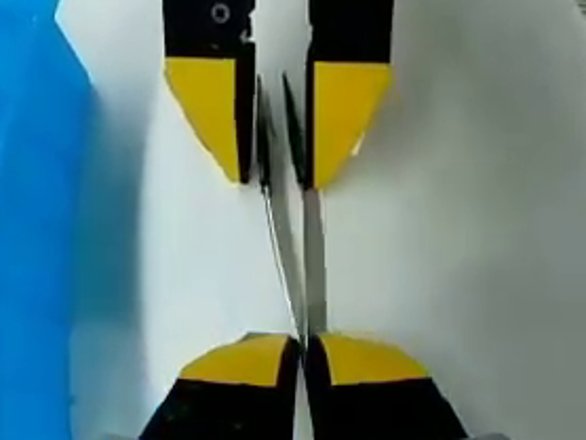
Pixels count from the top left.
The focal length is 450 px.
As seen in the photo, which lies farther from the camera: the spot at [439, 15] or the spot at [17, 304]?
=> The spot at [439, 15] is more distant.
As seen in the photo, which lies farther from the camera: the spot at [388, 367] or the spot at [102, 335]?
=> The spot at [102, 335] is more distant.
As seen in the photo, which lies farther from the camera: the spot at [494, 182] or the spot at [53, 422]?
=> The spot at [494, 182] is more distant.
